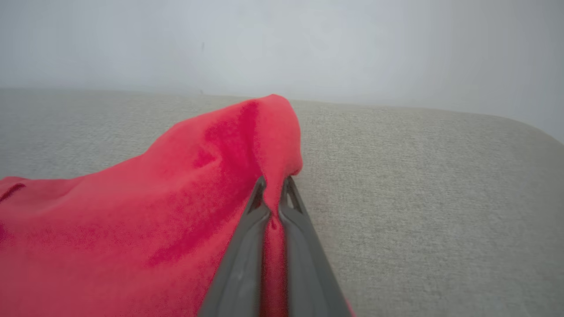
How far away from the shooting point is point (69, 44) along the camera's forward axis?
0.370 metres

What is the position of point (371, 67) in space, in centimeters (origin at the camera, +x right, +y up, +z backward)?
(14.3, 17.6, -34.5)

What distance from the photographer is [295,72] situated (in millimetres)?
366

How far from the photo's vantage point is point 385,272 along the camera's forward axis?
0.120 meters

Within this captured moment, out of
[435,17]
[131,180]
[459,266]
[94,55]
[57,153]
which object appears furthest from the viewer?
[94,55]

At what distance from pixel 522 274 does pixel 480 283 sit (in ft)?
0.103

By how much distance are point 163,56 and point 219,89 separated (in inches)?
4.22

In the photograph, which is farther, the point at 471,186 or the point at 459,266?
the point at 471,186

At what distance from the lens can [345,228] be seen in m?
0.136

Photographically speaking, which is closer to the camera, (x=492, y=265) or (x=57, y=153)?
(x=492, y=265)

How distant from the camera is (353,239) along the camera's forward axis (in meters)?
0.132

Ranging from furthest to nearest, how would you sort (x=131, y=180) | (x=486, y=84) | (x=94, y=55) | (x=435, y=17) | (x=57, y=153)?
1. (x=94, y=55)
2. (x=486, y=84)
3. (x=435, y=17)
4. (x=57, y=153)
5. (x=131, y=180)

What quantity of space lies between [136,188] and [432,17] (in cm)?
40.9

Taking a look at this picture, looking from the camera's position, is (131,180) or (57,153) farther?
(57,153)

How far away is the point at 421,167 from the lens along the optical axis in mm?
175

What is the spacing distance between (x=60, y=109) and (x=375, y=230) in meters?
0.339

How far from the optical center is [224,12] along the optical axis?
314mm

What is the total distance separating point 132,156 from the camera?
0.575 ft

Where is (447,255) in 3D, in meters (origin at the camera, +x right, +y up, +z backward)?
(0.099, -0.049, -0.127)

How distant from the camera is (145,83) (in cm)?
41.5

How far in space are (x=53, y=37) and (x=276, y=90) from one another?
1.379 feet

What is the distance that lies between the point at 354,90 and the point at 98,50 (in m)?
0.469

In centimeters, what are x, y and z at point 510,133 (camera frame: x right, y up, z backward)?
(24.7, 4.6, -22.3)
